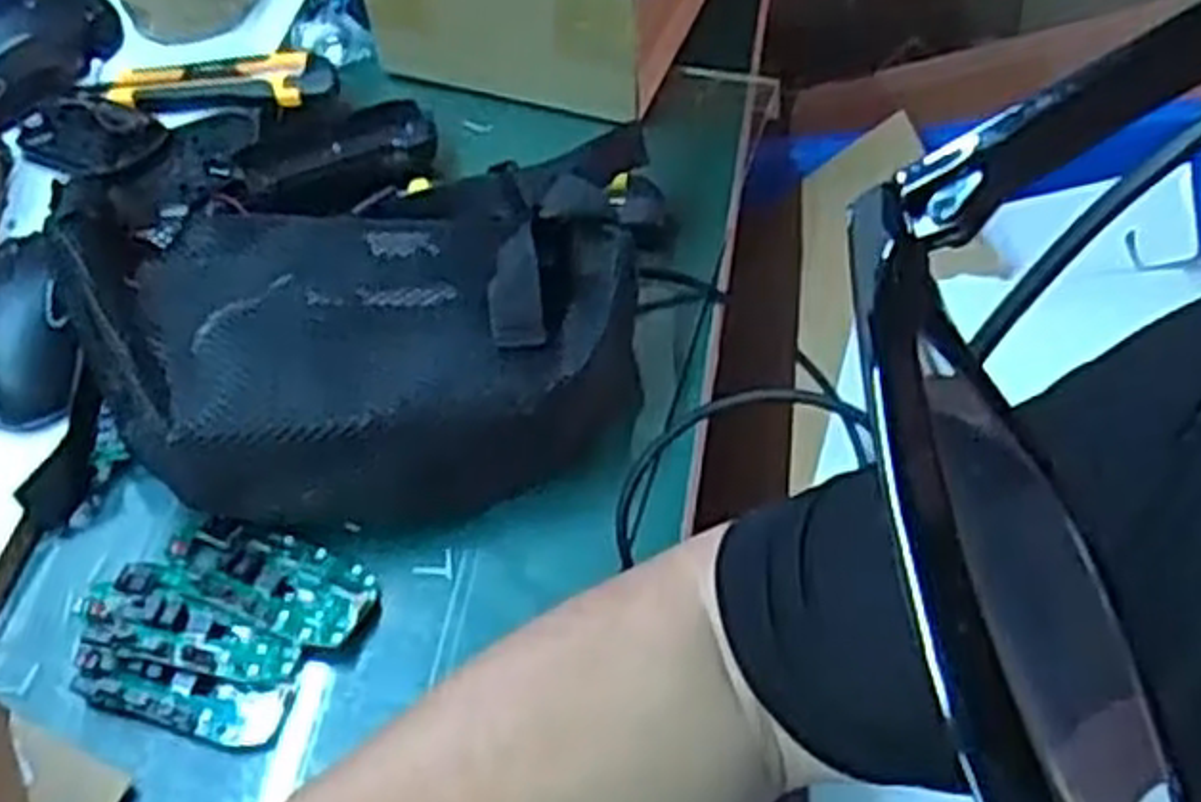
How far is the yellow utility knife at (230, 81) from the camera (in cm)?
72.1
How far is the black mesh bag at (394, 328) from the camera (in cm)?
56.8
